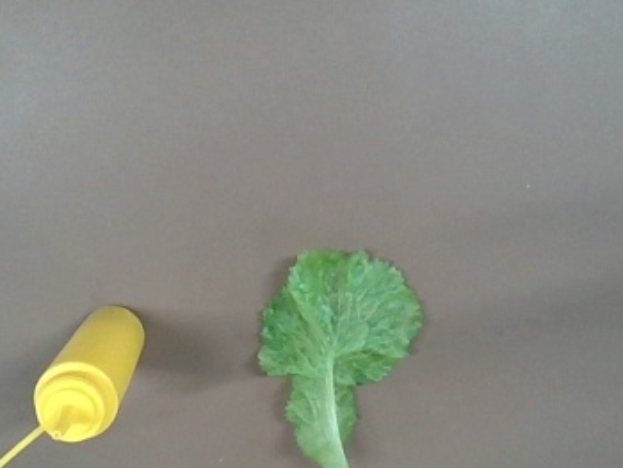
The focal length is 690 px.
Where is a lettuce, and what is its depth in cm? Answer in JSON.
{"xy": [337, 333], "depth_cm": 50.8}
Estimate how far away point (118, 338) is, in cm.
45.1
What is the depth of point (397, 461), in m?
0.557
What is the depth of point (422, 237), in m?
0.515
